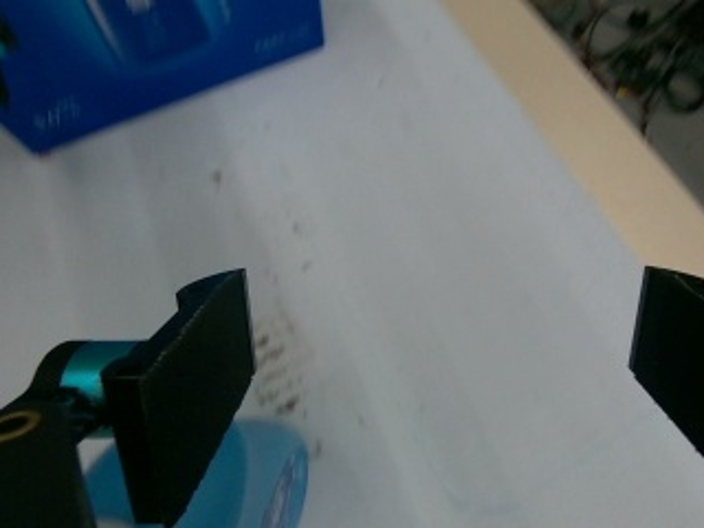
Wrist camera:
Tell me: point (511, 504) or point (18, 386), which is nearer the camera?
(A) point (511, 504)
(B) point (18, 386)
A
Could you work out the distance between point (509, 93) and point (658, 34)?
(A) 220.8 in
(B) 108.8 in
(C) 448.3 in
(D) 53.6 in
D
Depth to point (658, 34), please.
(A) 86.0 in
(B) 20.6 in
(C) 33.1 in
(D) 53.4 in
D
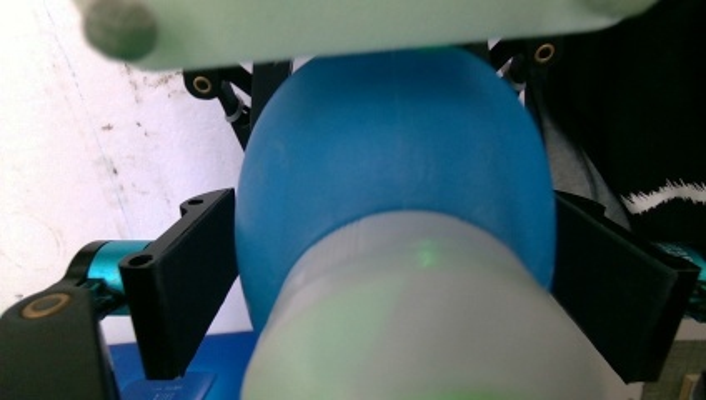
Tell me: point (348, 182) or point (42, 52), which is nearer the camera?
(A) point (348, 182)
(B) point (42, 52)
A
Could you work out the distance between point (445, 142) and the blue bottle seen at (392, 159)? In inches, please.
0.4 in.
Depth to point (447, 112), please.
(A) 2.7 in
(B) 10.8 in
(C) 5.4 in
(D) 1.3 in
A
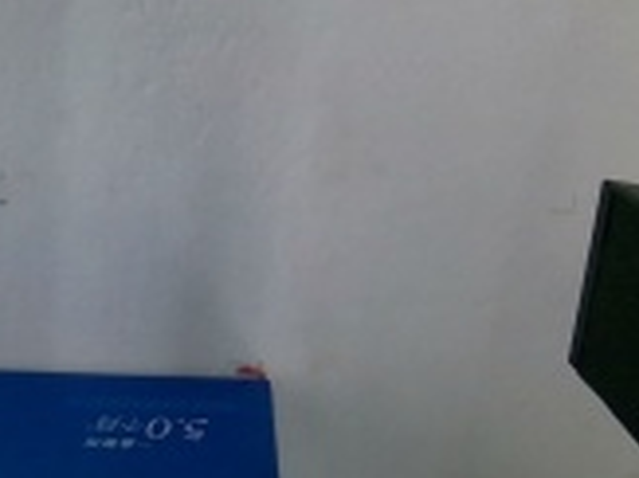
Could you work out the distance between point (131, 201) and point (319, 338)?
(A) 2.8 in
(B) 1.6 in
A
Depth to point (366, 303), please.
(A) 6.1 in
(B) 10.4 in
(C) 17.7 in
B
